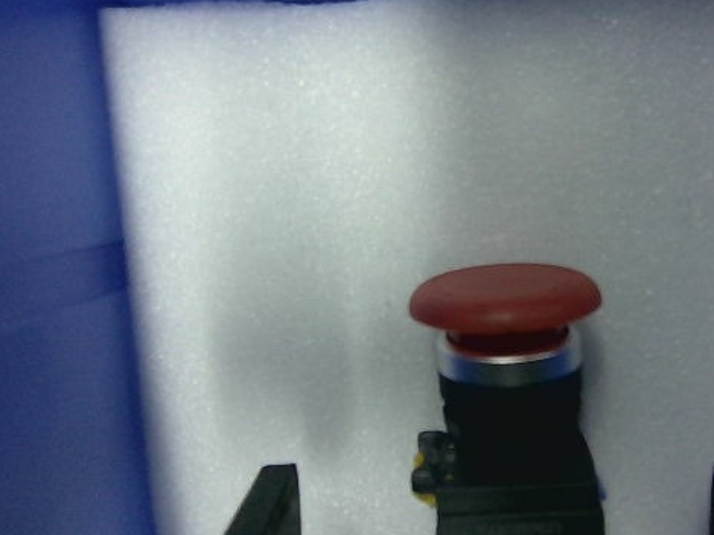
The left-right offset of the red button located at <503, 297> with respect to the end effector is 0.4 cm left.
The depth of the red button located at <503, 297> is 13.2 cm.
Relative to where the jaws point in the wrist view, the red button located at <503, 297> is 4.7 cm up.
